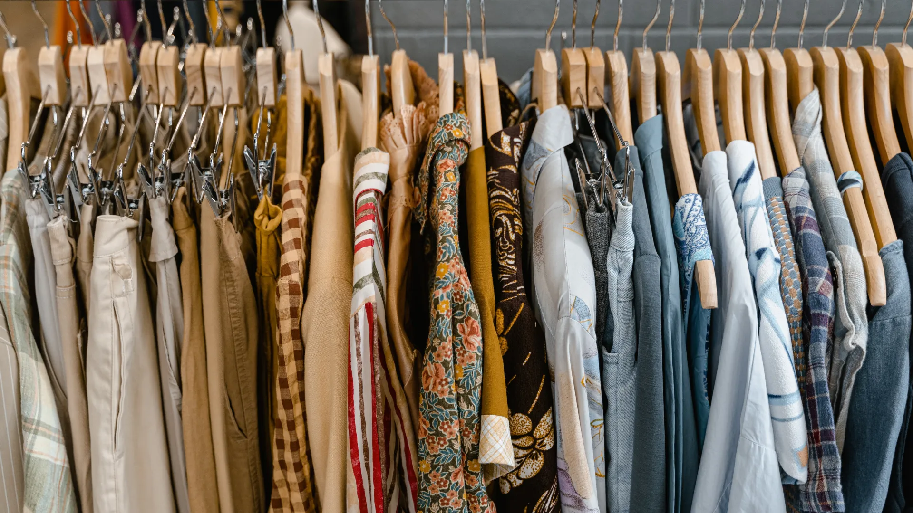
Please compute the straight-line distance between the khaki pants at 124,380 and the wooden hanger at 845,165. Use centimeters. 68.8
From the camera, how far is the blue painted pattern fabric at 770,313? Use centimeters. 66.1
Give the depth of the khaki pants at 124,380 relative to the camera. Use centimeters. 68.0
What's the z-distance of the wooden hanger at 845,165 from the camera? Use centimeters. 74.7
